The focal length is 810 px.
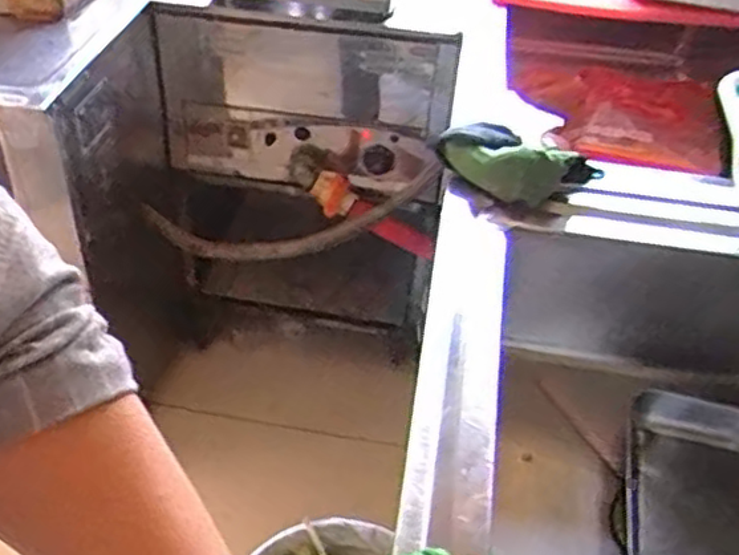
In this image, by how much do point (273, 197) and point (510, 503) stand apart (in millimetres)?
871

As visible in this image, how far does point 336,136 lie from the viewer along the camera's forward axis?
153.4 cm

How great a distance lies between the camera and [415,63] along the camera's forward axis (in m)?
1.391

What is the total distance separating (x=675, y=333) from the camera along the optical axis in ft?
3.198

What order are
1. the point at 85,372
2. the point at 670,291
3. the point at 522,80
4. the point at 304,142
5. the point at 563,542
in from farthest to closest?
the point at 522,80 → the point at 304,142 → the point at 670,291 → the point at 563,542 → the point at 85,372

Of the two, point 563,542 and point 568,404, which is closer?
point 563,542

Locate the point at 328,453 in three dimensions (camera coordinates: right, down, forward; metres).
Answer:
(-0.089, 0.377, 1.721)

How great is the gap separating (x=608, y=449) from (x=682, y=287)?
0.655ft

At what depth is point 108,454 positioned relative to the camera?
295 mm

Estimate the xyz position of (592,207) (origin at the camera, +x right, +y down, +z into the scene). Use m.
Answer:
(0.260, -0.082, 0.967)

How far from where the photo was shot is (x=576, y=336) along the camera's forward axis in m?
1.019

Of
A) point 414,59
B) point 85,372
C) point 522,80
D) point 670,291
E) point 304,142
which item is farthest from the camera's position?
point 522,80

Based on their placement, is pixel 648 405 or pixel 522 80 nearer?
pixel 648 405

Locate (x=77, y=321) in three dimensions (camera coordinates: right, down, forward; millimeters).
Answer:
(-113, 17, 304)

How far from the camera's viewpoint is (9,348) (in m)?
0.282

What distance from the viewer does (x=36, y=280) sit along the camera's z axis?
0.291 metres

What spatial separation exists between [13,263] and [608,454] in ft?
2.523

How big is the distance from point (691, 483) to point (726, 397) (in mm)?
130

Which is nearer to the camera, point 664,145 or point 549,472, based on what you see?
point 549,472

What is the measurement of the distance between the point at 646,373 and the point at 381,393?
2.691 feet

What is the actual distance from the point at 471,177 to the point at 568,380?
27.0cm

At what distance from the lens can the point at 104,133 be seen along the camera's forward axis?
122.6 cm

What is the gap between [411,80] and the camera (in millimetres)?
1411
